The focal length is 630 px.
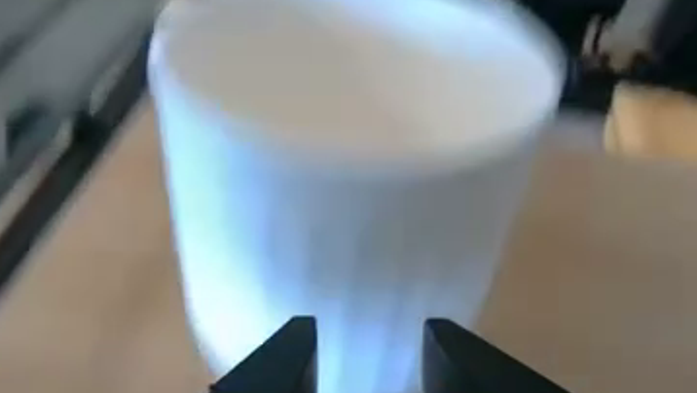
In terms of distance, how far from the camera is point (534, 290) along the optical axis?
259 millimetres

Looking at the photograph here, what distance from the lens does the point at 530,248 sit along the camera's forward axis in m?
0.281

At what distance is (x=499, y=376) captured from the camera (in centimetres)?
8.1

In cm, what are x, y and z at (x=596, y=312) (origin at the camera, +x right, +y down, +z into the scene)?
(9.7, 4.6, 25.1)

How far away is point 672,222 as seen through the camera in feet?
0.979

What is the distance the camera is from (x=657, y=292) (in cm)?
26.3

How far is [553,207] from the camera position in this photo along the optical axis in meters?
0.305

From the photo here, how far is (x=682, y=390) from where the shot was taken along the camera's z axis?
22.3 cm

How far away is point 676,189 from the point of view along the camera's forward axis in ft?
1.040

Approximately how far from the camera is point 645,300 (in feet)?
0.851

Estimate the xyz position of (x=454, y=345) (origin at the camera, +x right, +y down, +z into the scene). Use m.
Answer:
(0.015, 0.022, 0.093)
